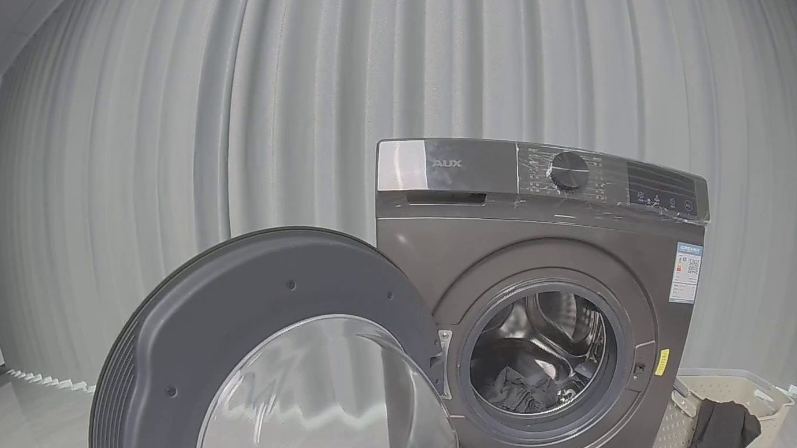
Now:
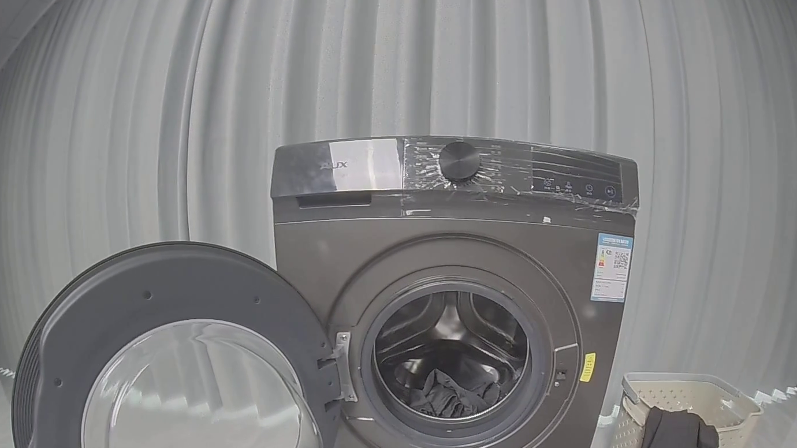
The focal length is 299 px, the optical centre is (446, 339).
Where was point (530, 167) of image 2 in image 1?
[626, 180]
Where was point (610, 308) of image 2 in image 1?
[683, 308]
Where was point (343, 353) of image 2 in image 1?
[444, 351]
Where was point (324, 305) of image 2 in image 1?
[430, 303]
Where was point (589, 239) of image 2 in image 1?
[670, 246]
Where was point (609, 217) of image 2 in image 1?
[686, 228]
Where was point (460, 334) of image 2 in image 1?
[523, 332]
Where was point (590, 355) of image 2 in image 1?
[665, 351]
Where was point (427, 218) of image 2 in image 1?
[538, 222]
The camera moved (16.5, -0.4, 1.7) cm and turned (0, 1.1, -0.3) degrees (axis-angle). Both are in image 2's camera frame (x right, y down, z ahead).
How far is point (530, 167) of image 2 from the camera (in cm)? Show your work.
In image 1: (626, 180)
Lens distortion: too large to triangulate
Depth by eye ≈ 40.2 cm
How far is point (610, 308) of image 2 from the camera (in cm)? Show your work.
In image 1: (683, 308)
Lens distortion: too large to triangulate
Depth by eye ≈ 47.5 cm
